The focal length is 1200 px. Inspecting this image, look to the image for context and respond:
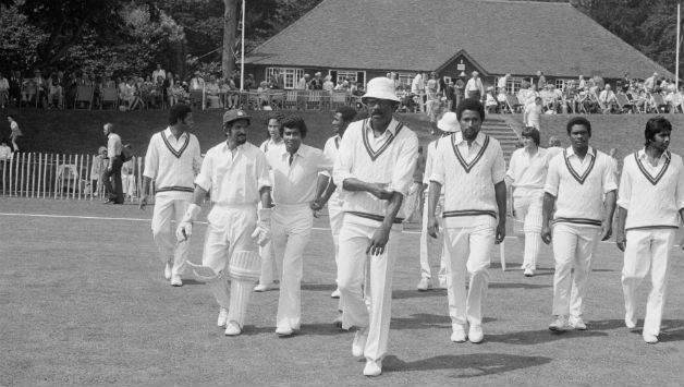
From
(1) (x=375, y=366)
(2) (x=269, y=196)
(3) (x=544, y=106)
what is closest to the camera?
(1) (x=375, y=366)

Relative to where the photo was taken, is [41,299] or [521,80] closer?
[41,299]

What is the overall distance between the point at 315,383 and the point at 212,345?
1.81 m

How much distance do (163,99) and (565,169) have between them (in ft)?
121

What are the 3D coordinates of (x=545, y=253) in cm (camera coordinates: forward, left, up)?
(2111, -359, -106)

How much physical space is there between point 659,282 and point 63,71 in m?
42.3

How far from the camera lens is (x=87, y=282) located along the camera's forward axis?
14961 mm

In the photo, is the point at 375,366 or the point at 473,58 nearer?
the point at 375,366

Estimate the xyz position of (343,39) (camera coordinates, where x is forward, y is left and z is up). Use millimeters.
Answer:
(69375, -95, 8914)

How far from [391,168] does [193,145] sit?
229 inches

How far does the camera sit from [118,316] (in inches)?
493

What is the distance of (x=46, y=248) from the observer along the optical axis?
1903cm

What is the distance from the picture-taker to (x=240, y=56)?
72375 millimetres

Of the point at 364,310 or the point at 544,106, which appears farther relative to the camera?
the point at 544,106

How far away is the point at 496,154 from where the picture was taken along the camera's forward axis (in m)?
11.6

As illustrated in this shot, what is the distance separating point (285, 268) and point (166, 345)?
1.40 metres

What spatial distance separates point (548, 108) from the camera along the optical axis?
52.7 meters

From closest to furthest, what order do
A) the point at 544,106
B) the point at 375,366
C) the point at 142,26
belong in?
the point at 375,366, the point at 544,106, the point at 142,26

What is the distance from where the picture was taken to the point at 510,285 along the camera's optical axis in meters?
16.2

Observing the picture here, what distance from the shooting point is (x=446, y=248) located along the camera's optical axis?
1166 cm

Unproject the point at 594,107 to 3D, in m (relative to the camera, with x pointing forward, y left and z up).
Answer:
(54.47, -11.49, 3.92)

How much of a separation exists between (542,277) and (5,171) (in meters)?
21.9

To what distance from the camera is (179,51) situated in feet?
230
